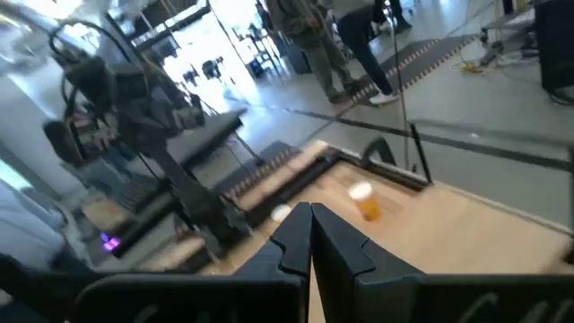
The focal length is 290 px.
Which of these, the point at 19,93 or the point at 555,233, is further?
the point at 19,93

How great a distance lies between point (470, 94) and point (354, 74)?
170.9 centimetres

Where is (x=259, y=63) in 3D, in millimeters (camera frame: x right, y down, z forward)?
(-437, -1716, 5019)

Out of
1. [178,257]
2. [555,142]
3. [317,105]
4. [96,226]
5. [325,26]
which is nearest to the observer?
[178,257]

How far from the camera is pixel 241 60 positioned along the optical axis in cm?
496.0

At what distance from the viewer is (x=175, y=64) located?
4670 millimetres

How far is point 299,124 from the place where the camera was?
11.562 feet

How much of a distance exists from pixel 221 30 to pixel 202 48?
0.439 m

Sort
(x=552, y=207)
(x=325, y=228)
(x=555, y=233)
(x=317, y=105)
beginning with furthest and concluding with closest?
1. (x=317, y=105)
2. (x=552, y=207)
3. (x=555, y=233)
4. (x=325, y=228)

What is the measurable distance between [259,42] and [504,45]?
3.460m

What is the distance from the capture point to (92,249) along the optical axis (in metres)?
1.006

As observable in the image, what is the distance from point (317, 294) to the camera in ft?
1.470

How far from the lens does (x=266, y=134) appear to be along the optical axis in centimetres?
377.3

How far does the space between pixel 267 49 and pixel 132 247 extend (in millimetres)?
4550

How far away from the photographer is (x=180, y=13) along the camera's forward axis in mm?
4557

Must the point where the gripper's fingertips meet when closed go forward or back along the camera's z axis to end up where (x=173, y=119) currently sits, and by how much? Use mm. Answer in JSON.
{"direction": "forward", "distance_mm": 332}

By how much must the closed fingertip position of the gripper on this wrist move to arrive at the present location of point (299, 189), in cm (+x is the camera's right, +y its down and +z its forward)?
(2.7, 5.3, 67.3)

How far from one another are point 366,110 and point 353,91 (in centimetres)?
61.0

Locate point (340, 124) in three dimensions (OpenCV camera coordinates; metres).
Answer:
(0.575, -0.404, 3.043)

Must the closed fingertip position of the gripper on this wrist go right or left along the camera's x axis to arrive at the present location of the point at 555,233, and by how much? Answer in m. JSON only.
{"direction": "right", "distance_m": 0.321}

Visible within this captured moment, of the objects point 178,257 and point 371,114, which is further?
point 371,114

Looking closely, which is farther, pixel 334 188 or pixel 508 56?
pixel 508 56

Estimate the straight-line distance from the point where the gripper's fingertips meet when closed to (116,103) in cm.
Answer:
40.9

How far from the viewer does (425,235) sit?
1.441 feet

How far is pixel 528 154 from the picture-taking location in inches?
61.57

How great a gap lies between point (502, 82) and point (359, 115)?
3.938 feet

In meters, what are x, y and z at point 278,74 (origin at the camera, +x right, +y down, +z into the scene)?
(-0.117, -1.577, 5.173)
